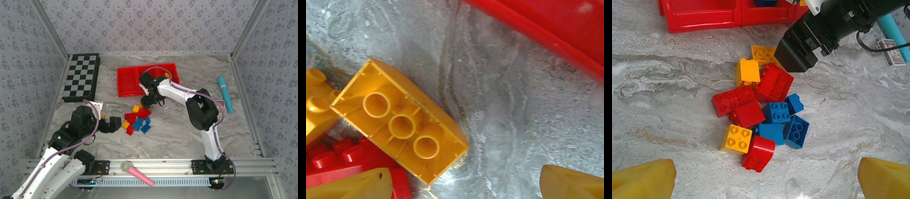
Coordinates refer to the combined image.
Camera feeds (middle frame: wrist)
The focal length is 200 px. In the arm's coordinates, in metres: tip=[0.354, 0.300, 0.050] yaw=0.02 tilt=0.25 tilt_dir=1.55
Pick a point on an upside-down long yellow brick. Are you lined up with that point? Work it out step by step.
Upside-down long yellow brick: pixel (400, 124)
Where the gripper would land: (465, 148)
Gap right in the image ≈ -0.033 m
Gap up in the image ≈ 0.022 m
Image right, in the arm's axes = (cos(yaw), sin(yaw)) = (cos(0.02), sin(0.02)) = (1.000, 0.020)
Image up, in the arm's axes = (-sin(yaw), cos(yaw)) = (-0.020, 1.000)
Move = gap right × image right + gap up × image up = -0.033 × (1.000, 0.020) + 0.022 × (-0.020, 1.000) = (-0.033, 0.021) m
Target = tip + move = (0.354, 0.300) + (-0.033, 0.021) = (0.321, 0.321) m
Distance to move = √((-0.033)² + 0.021²) = 0.039 m
Lined up (within 0.02 m)? 0.039 ≥ 0.02, so no
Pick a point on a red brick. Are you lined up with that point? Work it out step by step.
Red brick: pixel (347, 162)
Where the gripper would land: (465, 148)
Gap right in the image ≈ -0.058 m
Gap up in the image ≈ 0.005 m (measured parallel to the ground, though from here the point appears below the landing spot)
Image right, in the arm's axes = (cos(yaw), sin(yaw)) = (cos(0.02), sin(0.02)) = (1.000, 0.020)
Image up, in the arm's axes = (-sin(yaw), cos(yaw)) = (-0.020, 1.000)
Move = gap right × image right + gap up × image up = -0.058 × (1.000, 0.020) + 0.005 × (-0.020, 1.000) = (-0.058, 0.004) m
Target = tip + move = (0.354, 0.300) + (-0.058, 0.004) = (0.296, 0.304) m
Distance to move = √((-0.058)² + 0.004²) = 0.058 m
Lined up (within 0.02 m)? 0.058 ≥ 0.02, so no
